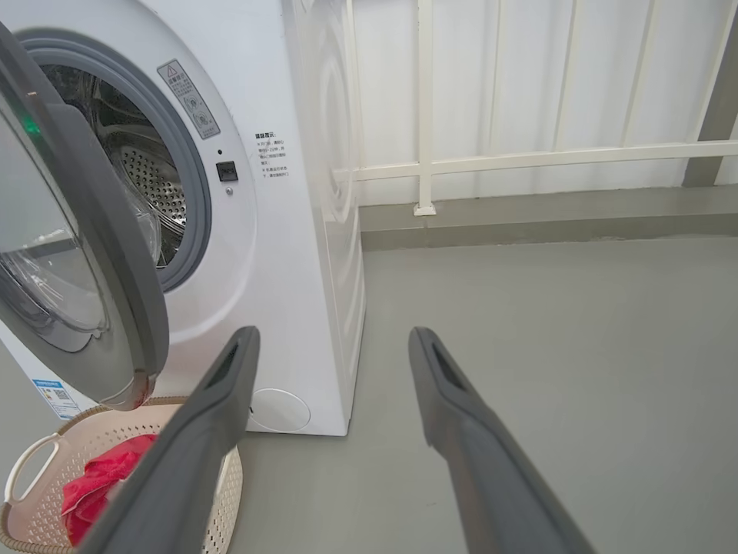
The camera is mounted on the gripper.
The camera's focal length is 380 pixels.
<question>Work out how far the spot at pixel (370, 171) is from the camera's viewpoint.</question>
<answer>44.4 inches.</answer>
<question>quick q: the spot at pixel (686, 322) farther from cam than the spot at pixel (648, 516)? Yes or no?</question>
<answer>Yes.</answer>
<question>delta depth the spot at pixel (490, 257) vs the spot at pixel (114, 272)?</question>
<answer>35.1 inches.</answer>
<question>If I drew a straight line from the spot at pixel (490, 257) to the spot at pixel (370, 171), how long would it be?</question>
<answer>16.8 inches.</answer>
<question>the depth at the spot at pixel (2, 448)?</question>
<answer>24.5 inches.</answer>
<question>What distance separates the spot at pixel (500, 352) from the camera?</question>
<answer>30.9 inches.</answer>
<question>In the actual world, the spot at pixel (114, 272) is how far from the spot at pixel (648, 516)?</question>
<answer>25.8 inches.</answer>
